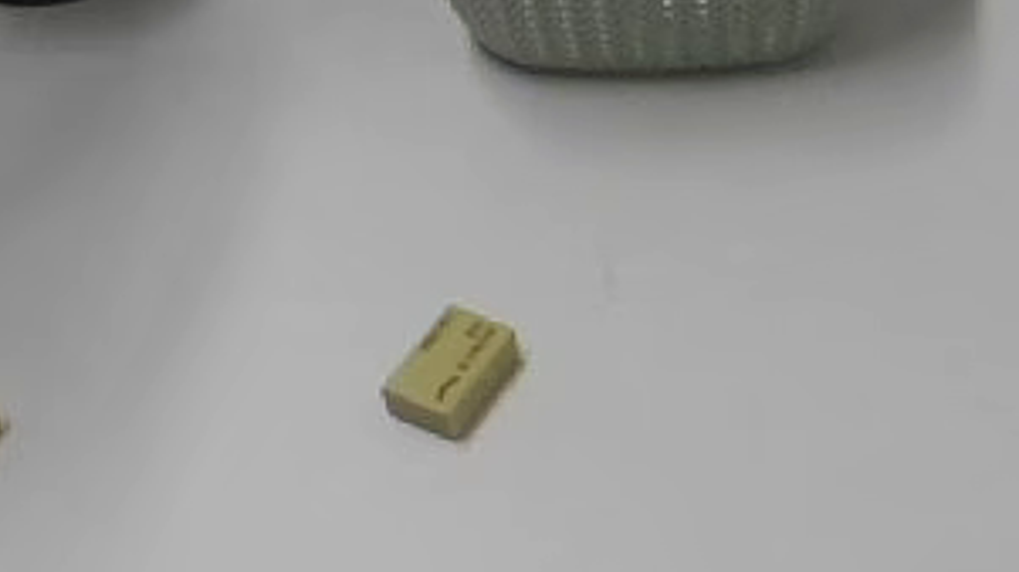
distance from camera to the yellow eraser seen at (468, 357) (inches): 16.3
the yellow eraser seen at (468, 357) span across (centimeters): 3.2
